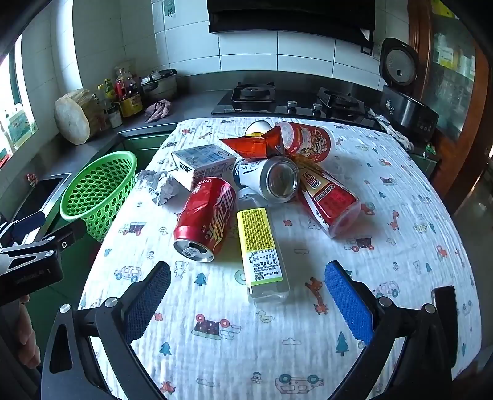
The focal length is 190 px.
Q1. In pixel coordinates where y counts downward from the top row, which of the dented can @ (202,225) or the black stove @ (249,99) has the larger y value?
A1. the dented can

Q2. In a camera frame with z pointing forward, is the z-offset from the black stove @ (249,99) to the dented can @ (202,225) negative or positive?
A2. negative

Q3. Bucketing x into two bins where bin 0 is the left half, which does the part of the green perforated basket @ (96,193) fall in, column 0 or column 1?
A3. column 0

